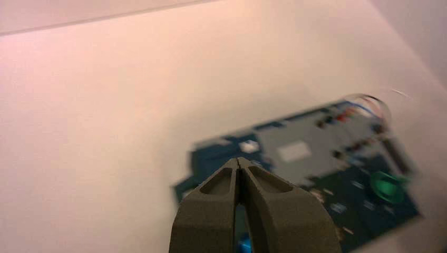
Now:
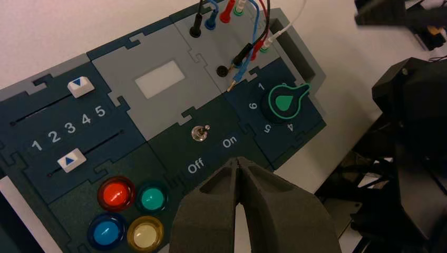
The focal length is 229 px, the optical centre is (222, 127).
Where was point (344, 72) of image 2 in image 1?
[437, 176]
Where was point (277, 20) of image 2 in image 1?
[380, 127]
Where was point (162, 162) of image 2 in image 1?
hidden
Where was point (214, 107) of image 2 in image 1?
[329, 179]
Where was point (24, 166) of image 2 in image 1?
hidden
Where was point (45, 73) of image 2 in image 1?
[229, 134]
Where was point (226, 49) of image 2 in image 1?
[341, 140]
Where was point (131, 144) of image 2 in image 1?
hidden
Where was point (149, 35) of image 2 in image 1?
[288, 120]
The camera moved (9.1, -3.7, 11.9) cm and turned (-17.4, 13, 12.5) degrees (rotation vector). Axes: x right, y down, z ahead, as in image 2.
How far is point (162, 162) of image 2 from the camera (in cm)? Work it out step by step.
Match in image 1: hidden, so can't triangulate
Estimated depth ≈ 23.0 cm
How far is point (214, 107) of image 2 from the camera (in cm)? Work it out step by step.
Match in image 1: (329, 179)
Lens distortion: small
With the camera's turn undone = (329, 179) rotated by (17.4, -13, -12.5) degrees = (271, 91)
Parallax in x = 271 − 214 = 57 px
Pixels from centre = 271 − 222 = 49 px
Depth = (focal length × move right − pixels from centre × move ahead) ÷ parallax = (229 × 9.1 − 49 × 11.9) ÷ 57 = (2083.9 − 583.1) ÷ 57 = 1500.8 ÷ 57 = 26.3 cm
